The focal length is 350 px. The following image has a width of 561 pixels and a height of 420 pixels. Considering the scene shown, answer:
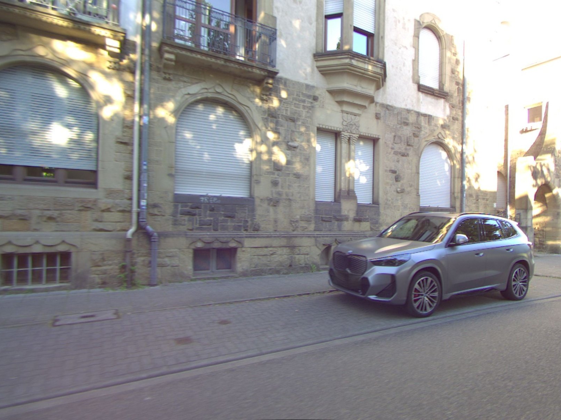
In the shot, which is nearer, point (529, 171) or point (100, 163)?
point (100, 163)

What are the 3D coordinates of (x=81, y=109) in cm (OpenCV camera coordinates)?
(-378, -185, 680)

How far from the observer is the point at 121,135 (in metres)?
6.93

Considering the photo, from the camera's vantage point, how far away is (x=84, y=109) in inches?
267

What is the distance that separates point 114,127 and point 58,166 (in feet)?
3.95

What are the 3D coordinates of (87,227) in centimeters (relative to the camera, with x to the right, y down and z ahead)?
(-360, 31, 667)

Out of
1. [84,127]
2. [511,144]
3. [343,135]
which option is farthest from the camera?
[511,144]

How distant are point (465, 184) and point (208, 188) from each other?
918 cm

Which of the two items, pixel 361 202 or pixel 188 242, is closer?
pixel 188 242

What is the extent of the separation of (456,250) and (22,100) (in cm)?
798

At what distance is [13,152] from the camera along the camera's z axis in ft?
20.9

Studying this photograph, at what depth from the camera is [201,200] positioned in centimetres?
765

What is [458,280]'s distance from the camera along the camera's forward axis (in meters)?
5.70

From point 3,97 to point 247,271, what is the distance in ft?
18.0

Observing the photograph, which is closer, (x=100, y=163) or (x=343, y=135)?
(x=100, y=163)

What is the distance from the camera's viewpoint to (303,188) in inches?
348

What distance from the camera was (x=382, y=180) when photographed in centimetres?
1014

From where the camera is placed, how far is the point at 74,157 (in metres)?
6.78

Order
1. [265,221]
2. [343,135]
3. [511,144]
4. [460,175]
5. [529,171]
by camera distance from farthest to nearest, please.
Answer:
1. [511,144]
2. [529,171]
3. [460,175]
4. [343,135]
5. [265,221]

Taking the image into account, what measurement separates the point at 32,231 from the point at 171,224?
233cm

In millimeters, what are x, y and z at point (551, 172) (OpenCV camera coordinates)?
(12173, -1624, 14885)

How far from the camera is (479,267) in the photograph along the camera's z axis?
19.4 feet

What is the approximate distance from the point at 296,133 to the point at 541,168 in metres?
12.4
